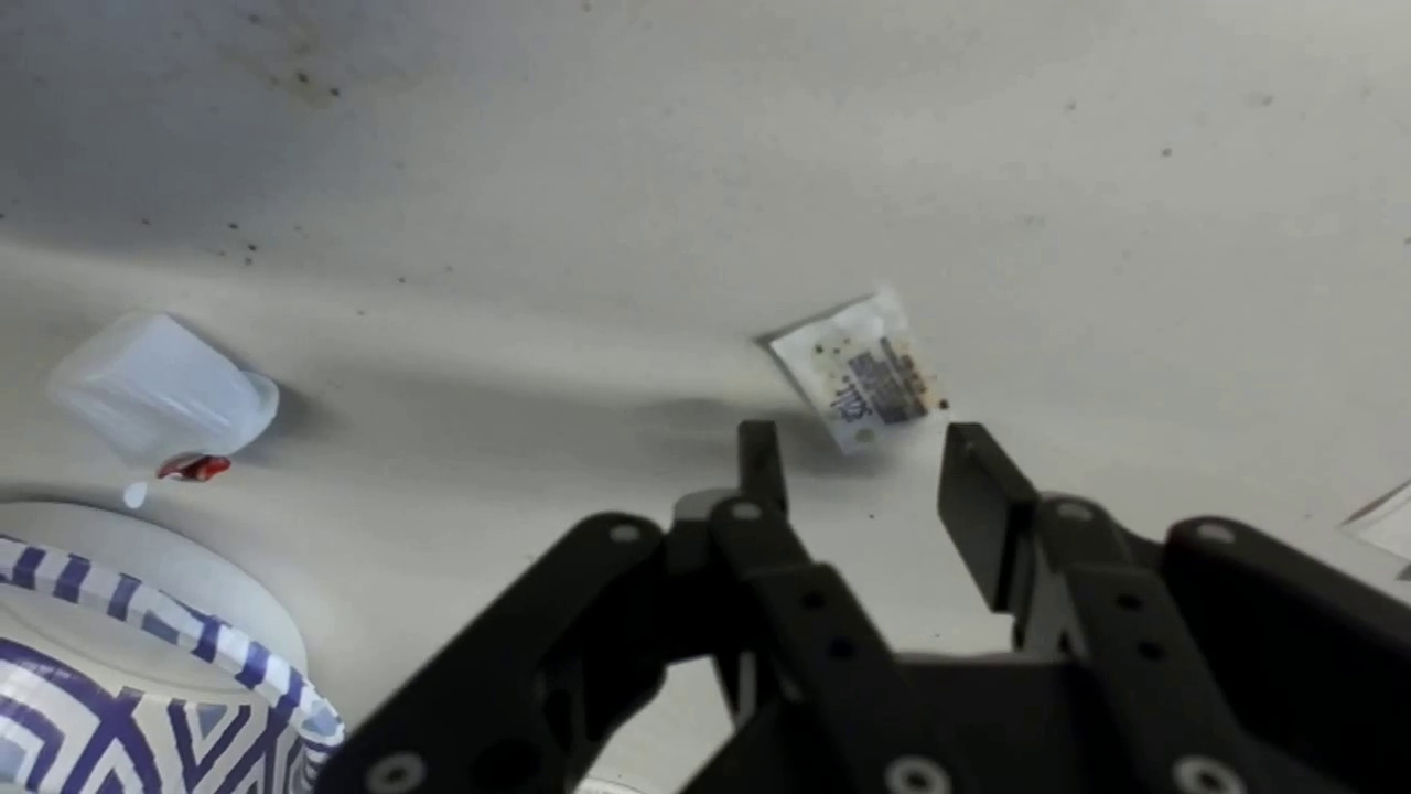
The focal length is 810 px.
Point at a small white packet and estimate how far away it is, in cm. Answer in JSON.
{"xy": [854, 369], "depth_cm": 17.0}
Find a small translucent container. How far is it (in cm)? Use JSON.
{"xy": [165, 387], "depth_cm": 16.7}
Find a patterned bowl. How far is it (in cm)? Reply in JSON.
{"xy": [144, 672], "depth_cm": 27.5}
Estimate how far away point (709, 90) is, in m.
0.134
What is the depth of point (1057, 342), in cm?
16.2
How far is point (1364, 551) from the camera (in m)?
0.196
